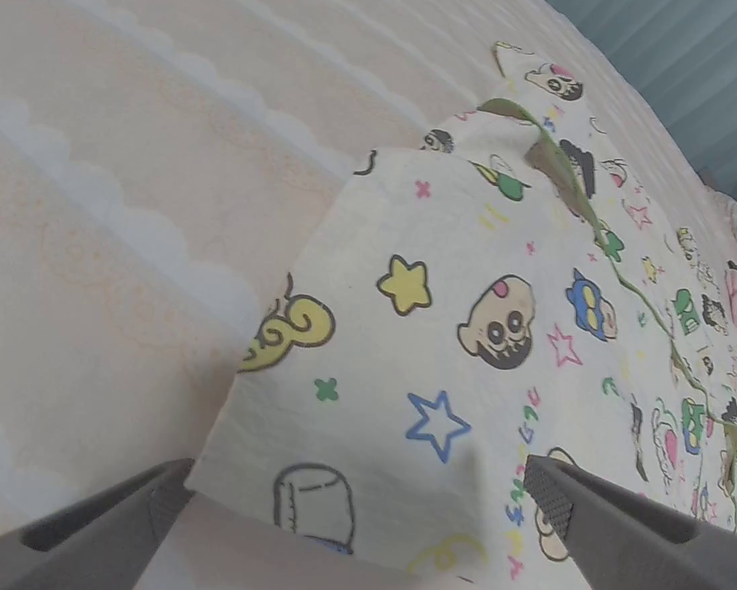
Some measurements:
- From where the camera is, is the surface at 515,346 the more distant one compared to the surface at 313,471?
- yes
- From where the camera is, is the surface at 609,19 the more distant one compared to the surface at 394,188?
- yes
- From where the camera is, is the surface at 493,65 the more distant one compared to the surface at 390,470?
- yes
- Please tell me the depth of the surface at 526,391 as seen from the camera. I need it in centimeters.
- 14.1 cm or so.
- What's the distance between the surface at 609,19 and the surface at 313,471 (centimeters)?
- It comes to 165.7 cm.
